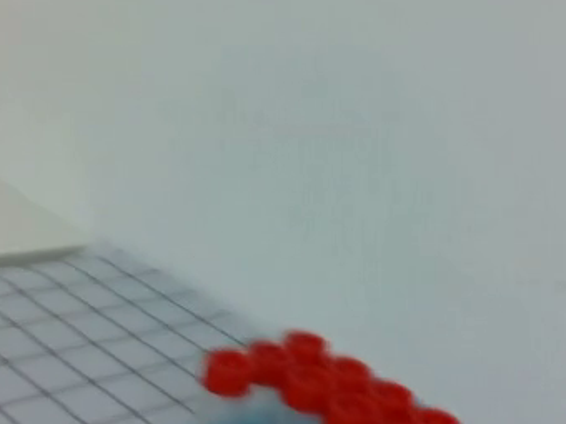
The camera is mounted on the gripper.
**Please verify whether the lens is less than 70 inches from pixel <27, 133>. (Y/N)**
Y.

**Nearer to camera: pixel <22, 7>, or pixel <268, 203>?**
pixel <268, 203>

**Find the depth of pixel <368, 47>. Answer in inches. Just the number.**
26.7

**Estimate how far from the lens pixel <90, 300> is. Answer in inches. Just the number.**
28.8

**Given 60 inches, is pixel <561, 50> nearer the camera than that? (Y/N)**
Y.

**Find the depth of pixel <89, 333>. Answer in inches. Just the number.**
26.8

